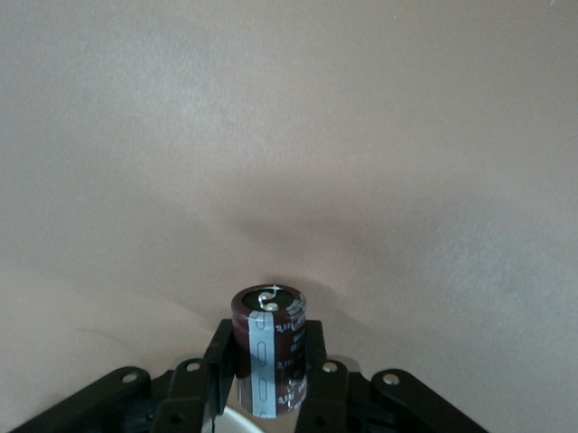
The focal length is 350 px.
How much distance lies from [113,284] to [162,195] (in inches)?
2.22

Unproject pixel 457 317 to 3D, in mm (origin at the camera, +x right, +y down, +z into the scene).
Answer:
(87, 51, 182)

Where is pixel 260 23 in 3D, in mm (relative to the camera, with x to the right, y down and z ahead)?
(-15, -93, 163)

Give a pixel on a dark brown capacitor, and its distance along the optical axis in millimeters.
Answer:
(270, 316), 130 millimeters

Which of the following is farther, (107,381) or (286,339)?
(286,339)

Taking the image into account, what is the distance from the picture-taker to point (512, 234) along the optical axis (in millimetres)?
174

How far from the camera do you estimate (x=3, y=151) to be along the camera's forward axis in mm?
177

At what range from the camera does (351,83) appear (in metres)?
0.17

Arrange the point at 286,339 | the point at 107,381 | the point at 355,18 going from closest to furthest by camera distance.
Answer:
1. the point at 107,381
2. the point at 286,339
3. the point at 355,18

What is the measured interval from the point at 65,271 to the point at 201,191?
8.8 centimetres

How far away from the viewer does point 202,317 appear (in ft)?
0.61

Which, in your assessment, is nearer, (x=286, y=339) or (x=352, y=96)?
(x=286, y=339)

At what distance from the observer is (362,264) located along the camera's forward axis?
0.589ft

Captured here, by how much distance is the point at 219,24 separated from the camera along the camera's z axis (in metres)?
0.16

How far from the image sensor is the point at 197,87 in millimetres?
169

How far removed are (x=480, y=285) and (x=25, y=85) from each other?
250mm

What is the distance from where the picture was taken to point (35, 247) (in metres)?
0.18

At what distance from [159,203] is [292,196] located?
68mm
